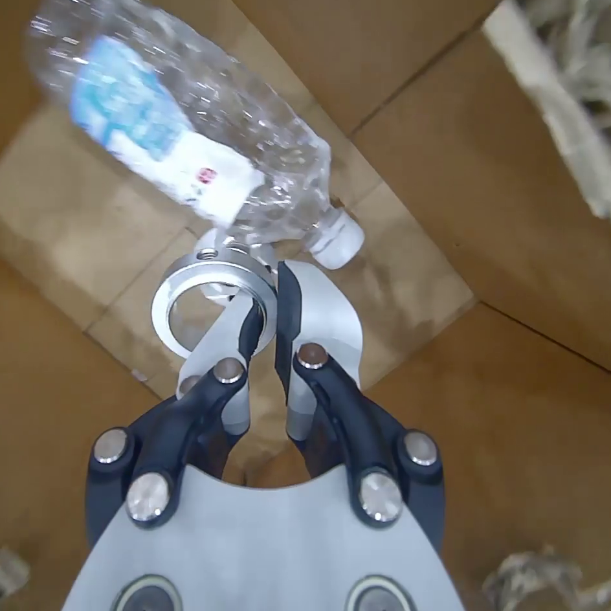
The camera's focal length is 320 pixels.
Operator: How long is it, the bottle? Reply in plain English.
Robot: It's 0.187 m long.
Operator: Give your best guess for how wide the bottle is. Reply in plain English.
Robot: Probably around 0.074 m.
Operator: How far off is the metal flanged bushing from whoever took this picture? Reply in plain English.
Robot: The camera is 0.133 m from the metal flanged bushing.
